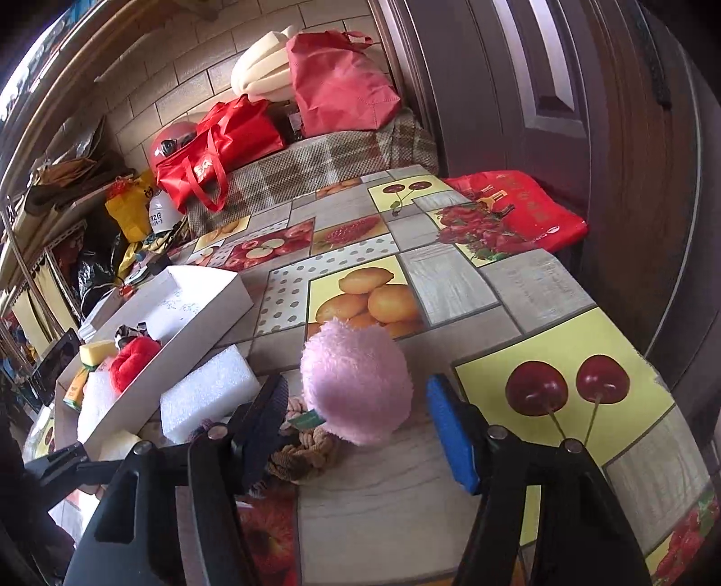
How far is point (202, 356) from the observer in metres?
0.246

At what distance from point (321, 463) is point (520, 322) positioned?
0.155 m

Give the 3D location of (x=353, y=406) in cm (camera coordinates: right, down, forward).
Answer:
(-0.1, 4.5, 11.9)

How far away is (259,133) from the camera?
61.0cm

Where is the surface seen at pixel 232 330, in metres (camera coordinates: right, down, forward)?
(-0.131, 0.026, 0.272)

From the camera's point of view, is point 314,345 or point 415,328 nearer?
point 314,345

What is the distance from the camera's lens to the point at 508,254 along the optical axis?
22.4cm

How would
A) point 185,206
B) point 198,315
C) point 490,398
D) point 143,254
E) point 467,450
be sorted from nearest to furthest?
1. point 467,450
2. point 490,398
3. point 198,315
4. point 185,206
5. point 143,254

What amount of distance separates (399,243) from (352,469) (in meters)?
0.239

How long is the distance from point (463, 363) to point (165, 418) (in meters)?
0.226

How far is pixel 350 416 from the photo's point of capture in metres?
0.118

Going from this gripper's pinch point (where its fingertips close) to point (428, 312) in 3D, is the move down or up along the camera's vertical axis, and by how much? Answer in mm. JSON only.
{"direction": "up", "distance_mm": 31}

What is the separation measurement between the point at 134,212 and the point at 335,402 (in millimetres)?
1106

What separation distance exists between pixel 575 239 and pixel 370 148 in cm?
49.4

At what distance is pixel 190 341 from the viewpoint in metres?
0.234

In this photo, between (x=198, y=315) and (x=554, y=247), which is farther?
(x=554, y=247)

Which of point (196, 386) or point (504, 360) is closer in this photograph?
point (504, 360)

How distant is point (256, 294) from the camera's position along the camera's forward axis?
312 mm

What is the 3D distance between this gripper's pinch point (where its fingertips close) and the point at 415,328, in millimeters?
86

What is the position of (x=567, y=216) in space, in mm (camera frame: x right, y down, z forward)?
(408, -174, 405)

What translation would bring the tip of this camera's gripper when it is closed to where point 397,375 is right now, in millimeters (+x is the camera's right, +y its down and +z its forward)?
(18, -3, 3)

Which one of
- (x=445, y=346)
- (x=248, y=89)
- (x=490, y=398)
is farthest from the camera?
(x=248, y=89)

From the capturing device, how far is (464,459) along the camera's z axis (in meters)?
0.063

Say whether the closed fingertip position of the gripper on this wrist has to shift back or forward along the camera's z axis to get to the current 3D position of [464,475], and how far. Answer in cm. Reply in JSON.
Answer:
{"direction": "back", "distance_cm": 6.9}

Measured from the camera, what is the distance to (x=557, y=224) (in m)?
0.409

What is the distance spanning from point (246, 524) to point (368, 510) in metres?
0.072

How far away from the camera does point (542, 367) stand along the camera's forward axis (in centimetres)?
14.0
